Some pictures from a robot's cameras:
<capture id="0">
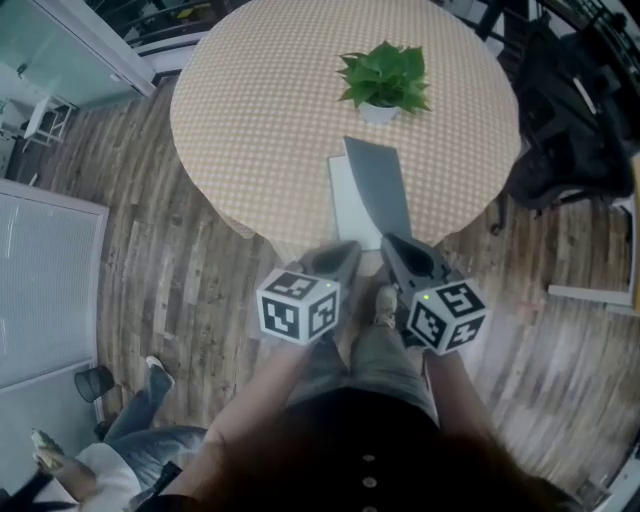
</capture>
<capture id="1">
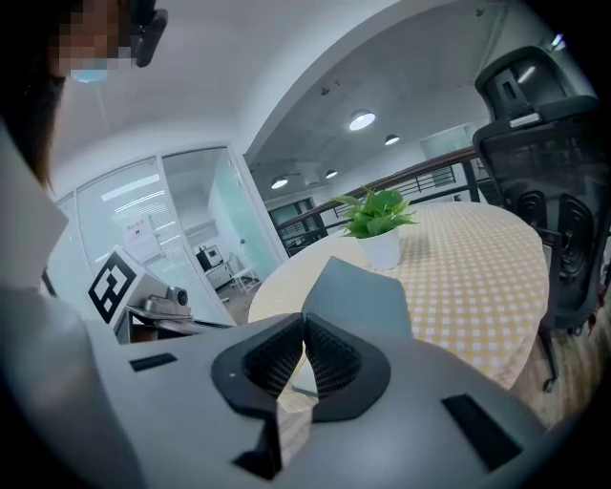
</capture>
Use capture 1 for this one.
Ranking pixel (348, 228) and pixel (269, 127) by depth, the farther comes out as pixel (269, 127).
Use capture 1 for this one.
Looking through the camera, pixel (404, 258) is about 33 cm away.
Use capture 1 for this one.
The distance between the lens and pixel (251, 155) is 190 cm.
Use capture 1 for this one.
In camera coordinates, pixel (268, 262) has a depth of 217 cm.
